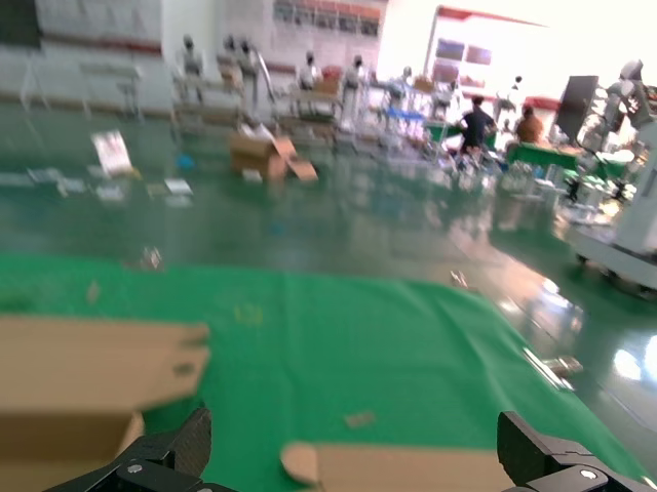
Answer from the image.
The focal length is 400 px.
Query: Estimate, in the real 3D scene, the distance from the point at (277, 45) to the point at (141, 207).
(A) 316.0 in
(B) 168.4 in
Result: B
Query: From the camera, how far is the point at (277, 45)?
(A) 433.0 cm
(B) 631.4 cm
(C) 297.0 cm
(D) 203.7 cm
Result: B
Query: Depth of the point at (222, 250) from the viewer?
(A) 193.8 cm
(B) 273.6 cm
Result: B
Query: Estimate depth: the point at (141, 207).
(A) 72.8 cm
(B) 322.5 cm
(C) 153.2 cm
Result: B
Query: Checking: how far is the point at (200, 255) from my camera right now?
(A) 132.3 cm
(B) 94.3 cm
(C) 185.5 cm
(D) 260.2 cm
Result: D
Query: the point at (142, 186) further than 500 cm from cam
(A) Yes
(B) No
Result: B
